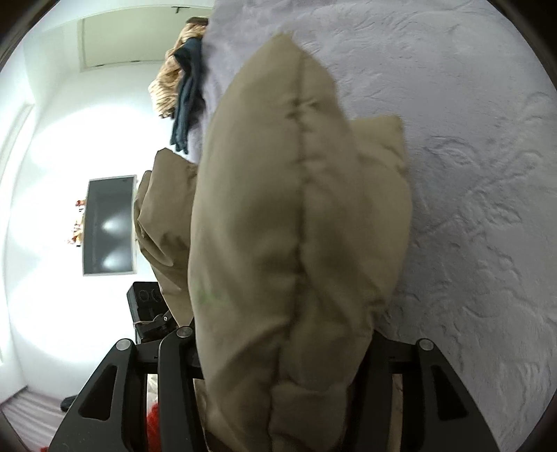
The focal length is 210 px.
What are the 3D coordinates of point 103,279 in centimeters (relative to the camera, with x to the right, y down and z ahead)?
(-117.4, 27.7, 113.7)

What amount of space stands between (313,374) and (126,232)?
1.623 m

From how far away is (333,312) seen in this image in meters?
0.056

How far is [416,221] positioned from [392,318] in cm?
6.5

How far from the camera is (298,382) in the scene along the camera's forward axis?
0.055m

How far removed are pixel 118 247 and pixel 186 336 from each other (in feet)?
5.155

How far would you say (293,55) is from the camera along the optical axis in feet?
0.179

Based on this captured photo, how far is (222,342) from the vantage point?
0.060m

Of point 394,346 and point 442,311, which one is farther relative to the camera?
point 442,311

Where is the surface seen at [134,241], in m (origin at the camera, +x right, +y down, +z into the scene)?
(-0.990, 0.016, 1.308)

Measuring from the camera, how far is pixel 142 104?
4.799ft

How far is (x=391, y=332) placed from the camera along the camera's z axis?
0.122m

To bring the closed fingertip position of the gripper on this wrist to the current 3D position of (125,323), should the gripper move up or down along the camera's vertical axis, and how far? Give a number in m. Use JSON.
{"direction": "down", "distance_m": 0.549}

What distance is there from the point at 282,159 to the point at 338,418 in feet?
0.271

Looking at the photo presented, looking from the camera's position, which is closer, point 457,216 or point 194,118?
point 457,216

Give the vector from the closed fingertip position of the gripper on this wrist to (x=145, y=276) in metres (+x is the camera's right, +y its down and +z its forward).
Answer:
(-0.907, 0.223, 1.197)

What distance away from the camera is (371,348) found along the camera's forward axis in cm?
6.8

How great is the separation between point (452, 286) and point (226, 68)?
0.442 metres

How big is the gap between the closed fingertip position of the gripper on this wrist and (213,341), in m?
0.071

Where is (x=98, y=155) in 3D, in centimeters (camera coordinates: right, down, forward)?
(-142.4, -67.9, 122.3)

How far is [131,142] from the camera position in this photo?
4.535ft

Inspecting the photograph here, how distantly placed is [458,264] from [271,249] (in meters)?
0.106

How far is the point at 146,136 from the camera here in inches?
57.46

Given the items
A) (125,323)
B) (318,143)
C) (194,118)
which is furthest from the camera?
(125,323)

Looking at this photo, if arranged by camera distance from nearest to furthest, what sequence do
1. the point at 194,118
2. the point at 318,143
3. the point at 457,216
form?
the point at 318,143
the point at 457,216
the point at 194,118

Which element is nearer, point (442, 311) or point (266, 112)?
point (266, 112)

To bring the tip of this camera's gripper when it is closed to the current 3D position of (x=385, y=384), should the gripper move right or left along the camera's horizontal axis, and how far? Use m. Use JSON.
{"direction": "right", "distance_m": 0.035}
